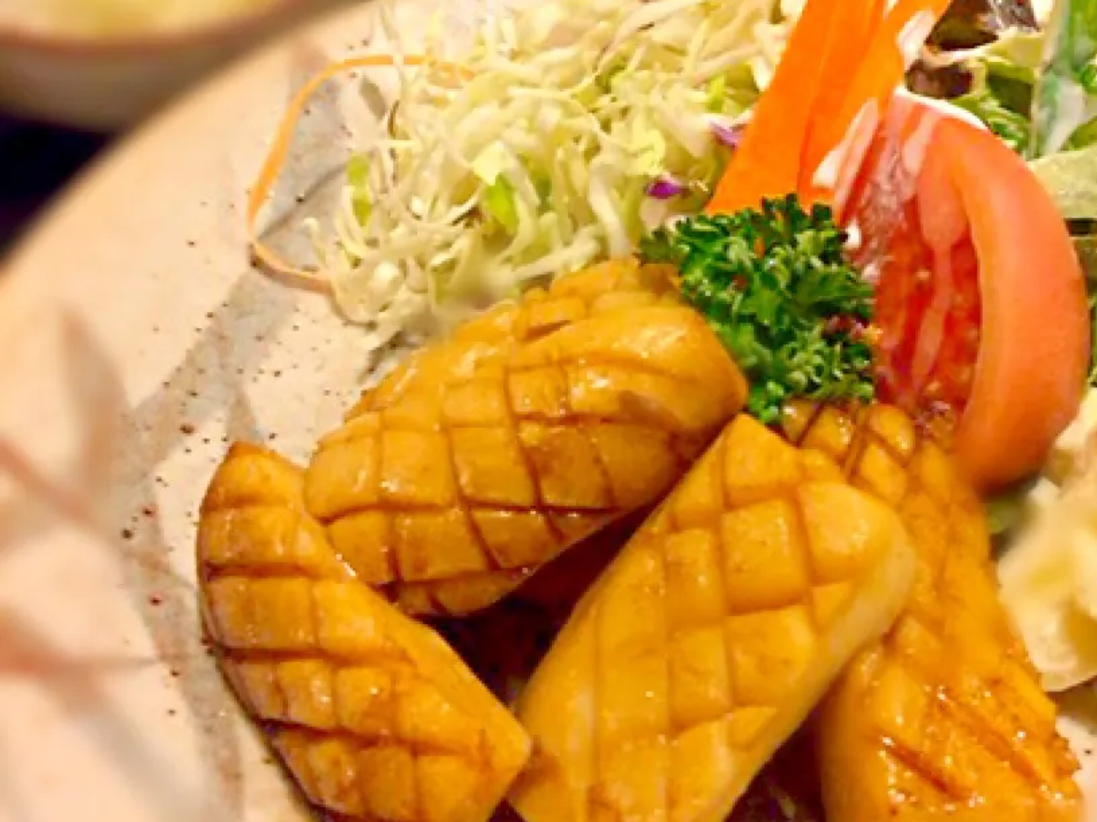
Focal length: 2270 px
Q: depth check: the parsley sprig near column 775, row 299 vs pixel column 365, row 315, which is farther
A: Pixel column 365, row 315.
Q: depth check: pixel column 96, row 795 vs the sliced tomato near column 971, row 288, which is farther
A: The sliced tomato near column 971, row 288.
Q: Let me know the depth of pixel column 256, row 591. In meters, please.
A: 0.33 m.
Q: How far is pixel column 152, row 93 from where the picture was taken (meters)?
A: 0.35 m.
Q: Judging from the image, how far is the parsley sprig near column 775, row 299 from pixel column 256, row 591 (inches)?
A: 3 in.
